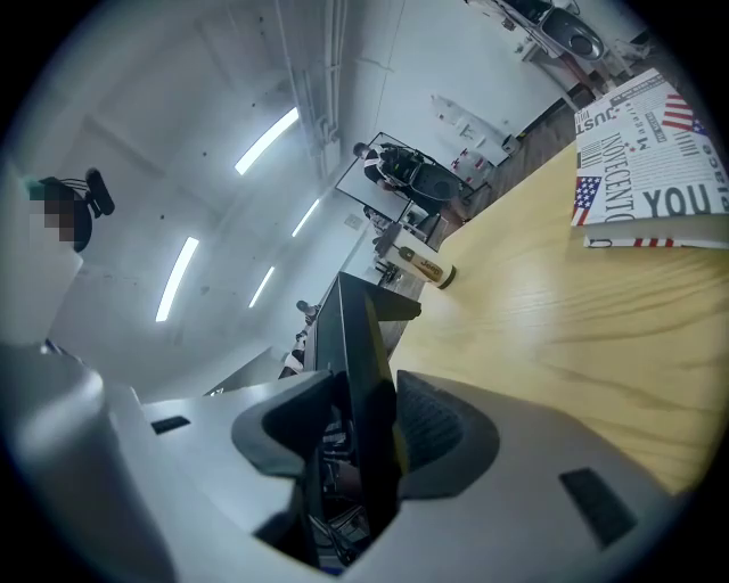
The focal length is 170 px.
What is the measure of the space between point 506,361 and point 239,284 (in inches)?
199.35

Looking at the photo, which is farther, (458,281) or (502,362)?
(458,281)

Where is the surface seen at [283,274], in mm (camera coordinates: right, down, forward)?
(-2306, -404, 4623)

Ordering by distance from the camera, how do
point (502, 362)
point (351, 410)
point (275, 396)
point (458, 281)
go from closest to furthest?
1. point (275, 396)
2. point (351, 410)
3. point (502, 362)
4. point (458, 281)

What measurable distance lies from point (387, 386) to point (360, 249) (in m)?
4.880

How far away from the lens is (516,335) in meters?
0.163

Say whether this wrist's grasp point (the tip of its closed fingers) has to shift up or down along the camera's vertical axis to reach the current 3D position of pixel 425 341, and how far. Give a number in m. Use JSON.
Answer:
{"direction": "down", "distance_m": 0.060}

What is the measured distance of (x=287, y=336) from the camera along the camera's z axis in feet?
14.825

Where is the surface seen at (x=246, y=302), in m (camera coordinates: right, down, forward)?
(-3.274, 0.367, 4.252)

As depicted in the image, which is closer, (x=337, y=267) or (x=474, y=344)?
(x=474, y=344)

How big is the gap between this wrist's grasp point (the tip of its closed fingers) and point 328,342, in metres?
0.029

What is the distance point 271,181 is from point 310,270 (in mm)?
2458

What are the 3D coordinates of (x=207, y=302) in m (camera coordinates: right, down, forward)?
(-3.446, 0.291, 3.023)

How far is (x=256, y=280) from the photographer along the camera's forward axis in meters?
4.326

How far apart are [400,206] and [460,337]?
210.3cm

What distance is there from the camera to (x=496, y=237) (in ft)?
0.933

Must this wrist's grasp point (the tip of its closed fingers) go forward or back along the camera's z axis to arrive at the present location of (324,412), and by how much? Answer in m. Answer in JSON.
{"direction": "back", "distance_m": 0.022}

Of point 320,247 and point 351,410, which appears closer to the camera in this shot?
point 351,410

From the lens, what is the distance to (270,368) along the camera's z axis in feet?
14.387

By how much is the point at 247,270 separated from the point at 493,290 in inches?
194.85

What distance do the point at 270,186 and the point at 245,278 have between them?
7.944 ft

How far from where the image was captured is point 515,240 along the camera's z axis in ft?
0.748

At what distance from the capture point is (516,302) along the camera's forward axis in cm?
18.4

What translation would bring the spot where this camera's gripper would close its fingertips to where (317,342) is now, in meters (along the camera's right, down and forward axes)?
(-0.033, -0.008, 0.034)

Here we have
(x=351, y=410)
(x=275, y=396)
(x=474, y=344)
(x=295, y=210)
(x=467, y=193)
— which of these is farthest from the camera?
(x=295, y=210)

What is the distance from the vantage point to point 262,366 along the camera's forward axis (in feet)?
14.237

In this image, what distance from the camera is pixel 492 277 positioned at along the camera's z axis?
0.251m
